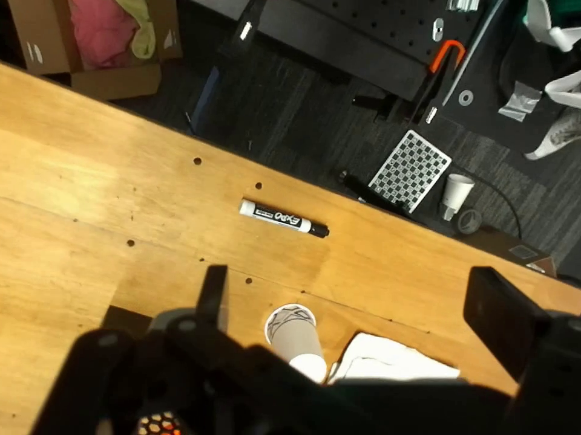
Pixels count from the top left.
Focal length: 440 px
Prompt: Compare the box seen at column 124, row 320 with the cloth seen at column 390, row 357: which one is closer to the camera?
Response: the box

